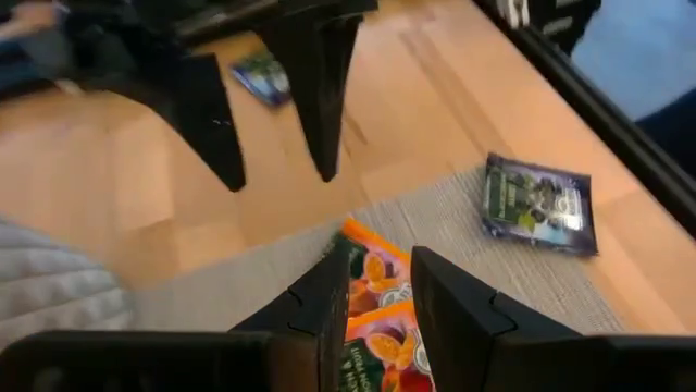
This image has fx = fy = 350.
does the gripper's pointing line pass within 0.05 m of the orange peach tea sachet located at (381, 265)
Answer:
no
